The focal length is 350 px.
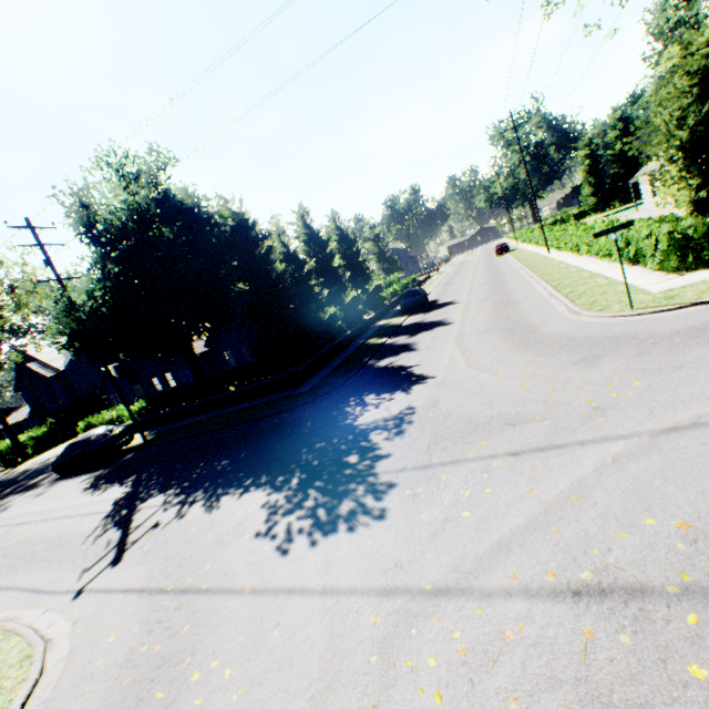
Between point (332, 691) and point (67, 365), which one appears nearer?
point (332, 691)

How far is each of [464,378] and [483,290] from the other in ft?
55.6

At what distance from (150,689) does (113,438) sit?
56.2 ft

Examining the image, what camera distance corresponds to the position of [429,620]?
12.8ft

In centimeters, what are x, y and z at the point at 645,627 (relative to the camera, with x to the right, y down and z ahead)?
(256, 241, 312)

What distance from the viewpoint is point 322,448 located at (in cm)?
953

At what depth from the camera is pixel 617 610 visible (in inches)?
131

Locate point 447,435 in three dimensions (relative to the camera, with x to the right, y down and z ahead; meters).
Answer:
(2.00, 1.76, 7.67)

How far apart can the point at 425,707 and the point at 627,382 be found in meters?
6.58

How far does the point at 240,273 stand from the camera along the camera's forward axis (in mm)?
19203

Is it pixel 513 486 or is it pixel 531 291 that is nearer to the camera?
pixel 513 486

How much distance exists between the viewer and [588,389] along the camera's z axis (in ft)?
23.8

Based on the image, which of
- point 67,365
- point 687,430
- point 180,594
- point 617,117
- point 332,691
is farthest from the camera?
point 617,117

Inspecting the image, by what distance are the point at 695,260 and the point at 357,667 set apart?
14.8m

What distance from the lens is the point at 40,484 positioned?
763 inches

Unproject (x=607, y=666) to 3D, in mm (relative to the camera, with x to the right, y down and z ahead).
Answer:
(2120, 2612, 2969)

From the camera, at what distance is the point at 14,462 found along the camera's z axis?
32.2 meters

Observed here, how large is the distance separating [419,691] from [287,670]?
1570 millimetres

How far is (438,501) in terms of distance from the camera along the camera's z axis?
575 centimetres

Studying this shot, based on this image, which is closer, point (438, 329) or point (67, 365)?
point (438, 329)

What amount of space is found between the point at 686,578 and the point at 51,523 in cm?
1656

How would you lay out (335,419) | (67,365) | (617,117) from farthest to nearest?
1. (617,117)
2. (67,365)
3. (335,419)

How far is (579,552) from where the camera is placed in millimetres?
4008
